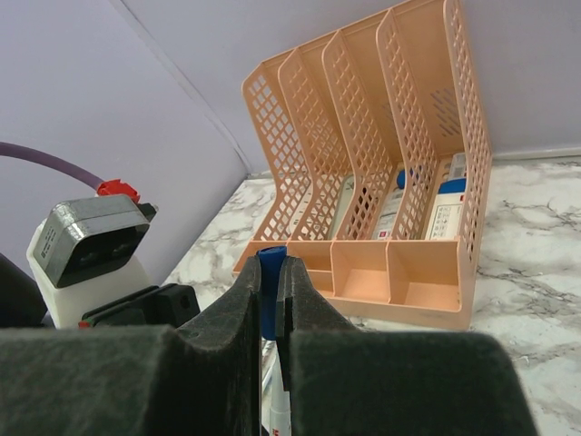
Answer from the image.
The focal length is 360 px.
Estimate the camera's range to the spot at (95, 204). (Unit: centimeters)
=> 17.4 cm
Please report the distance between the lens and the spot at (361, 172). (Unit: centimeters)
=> 56.2 cm
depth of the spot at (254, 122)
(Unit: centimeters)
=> 58.9 cm
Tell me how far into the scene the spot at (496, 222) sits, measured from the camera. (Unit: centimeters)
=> 48.9 cm
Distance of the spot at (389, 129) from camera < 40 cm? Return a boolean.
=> false
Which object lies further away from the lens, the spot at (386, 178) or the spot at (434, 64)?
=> the spot at (386, 178)
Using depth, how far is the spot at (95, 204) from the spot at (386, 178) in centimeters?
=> 53.0 cm
